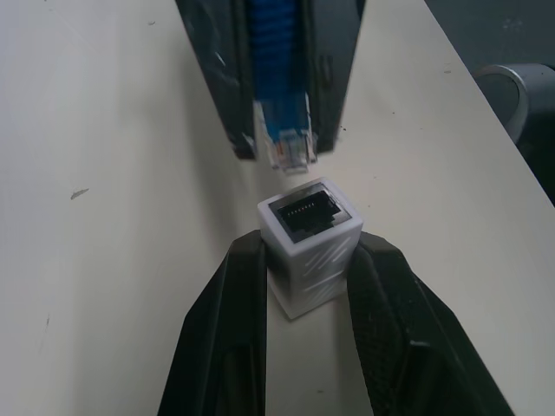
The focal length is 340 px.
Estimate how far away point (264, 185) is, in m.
0.120
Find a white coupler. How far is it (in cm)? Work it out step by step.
Location: (308, 238)
Opposite edges: (275, 261), (362, 220)
Size in the image = √((362 − 275)² + (261 − 220)²) = 96 px
Physical size ≈ 2.3 cm
Distance = focal length × physical size ÷ size in the image = 340 × 2.3 ÷ 96 = 8.1 cm
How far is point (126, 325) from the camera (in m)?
0.098
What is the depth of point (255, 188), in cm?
11.9
